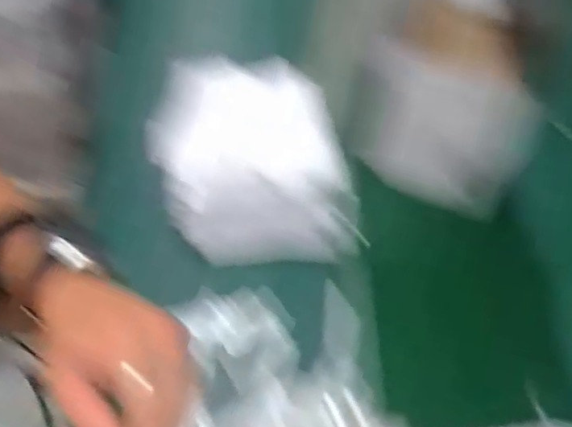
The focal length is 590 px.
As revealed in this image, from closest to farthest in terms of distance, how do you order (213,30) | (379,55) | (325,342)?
(325,342)
(379,55)
(213,30)

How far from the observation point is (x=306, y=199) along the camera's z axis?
71.5cm

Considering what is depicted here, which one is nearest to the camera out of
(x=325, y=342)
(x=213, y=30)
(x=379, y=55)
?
(x=325, y=342)

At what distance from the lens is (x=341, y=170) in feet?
2.39

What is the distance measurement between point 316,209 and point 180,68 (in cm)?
26.8

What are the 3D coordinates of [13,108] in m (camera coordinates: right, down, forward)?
(-0.402, -0.154, 0.859)

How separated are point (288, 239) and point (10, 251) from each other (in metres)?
0.39

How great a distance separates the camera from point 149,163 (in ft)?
2.63

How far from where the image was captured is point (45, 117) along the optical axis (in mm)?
858

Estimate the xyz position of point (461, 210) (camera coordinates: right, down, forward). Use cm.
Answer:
(23.5, -0.4, 79.0)

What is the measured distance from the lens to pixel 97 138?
83.7cm

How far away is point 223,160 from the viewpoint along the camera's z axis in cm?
73.3

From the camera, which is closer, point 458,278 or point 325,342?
point 325,342

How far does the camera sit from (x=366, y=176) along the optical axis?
2.648ft

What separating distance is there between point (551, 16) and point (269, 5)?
592mm

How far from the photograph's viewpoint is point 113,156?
0.83 meters

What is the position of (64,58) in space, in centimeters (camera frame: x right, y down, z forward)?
(-30.5, -21.3, 80.1)

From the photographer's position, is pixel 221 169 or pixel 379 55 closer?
pixel 221 169

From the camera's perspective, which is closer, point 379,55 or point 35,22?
point 35,22

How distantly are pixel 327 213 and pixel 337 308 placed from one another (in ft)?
0.38

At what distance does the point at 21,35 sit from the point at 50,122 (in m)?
0.14

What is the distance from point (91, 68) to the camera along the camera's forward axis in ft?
2.65

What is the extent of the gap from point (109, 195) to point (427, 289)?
0.46 m
